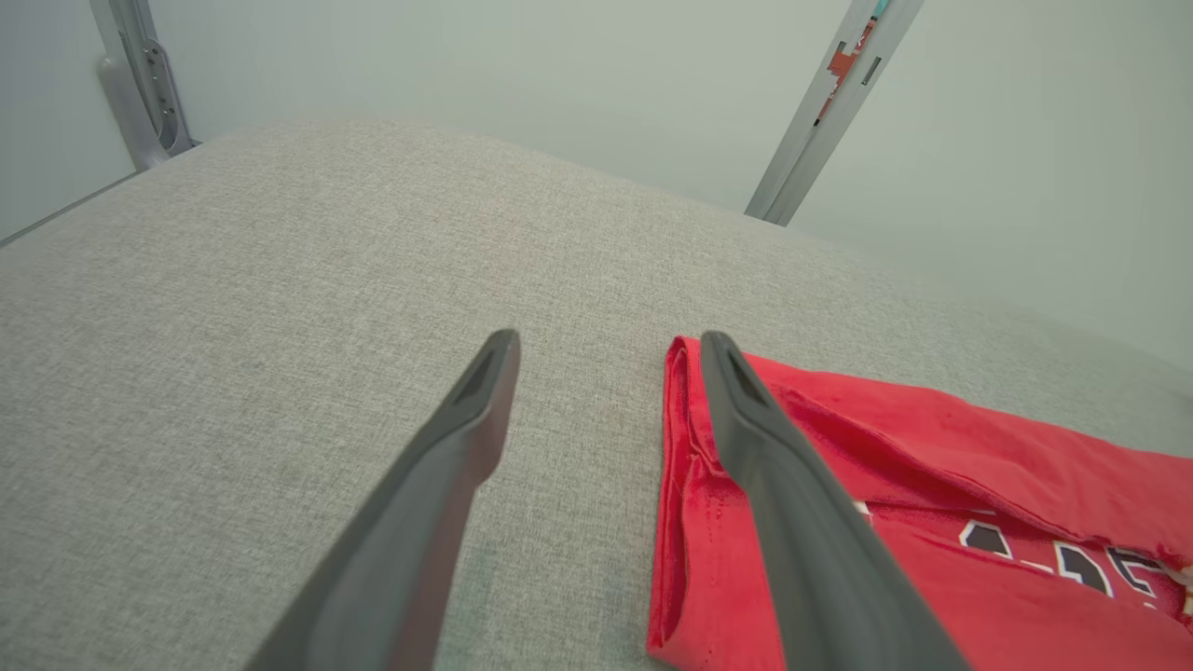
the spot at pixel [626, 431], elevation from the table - 0 mm
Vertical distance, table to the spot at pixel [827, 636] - 112 mm
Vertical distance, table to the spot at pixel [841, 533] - 115 mm
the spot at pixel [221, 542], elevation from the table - 0 mm
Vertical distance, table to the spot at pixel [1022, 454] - 16 mm
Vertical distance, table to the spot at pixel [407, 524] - 100 mm
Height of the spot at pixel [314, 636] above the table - 102 mm
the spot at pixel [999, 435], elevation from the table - 17 mm
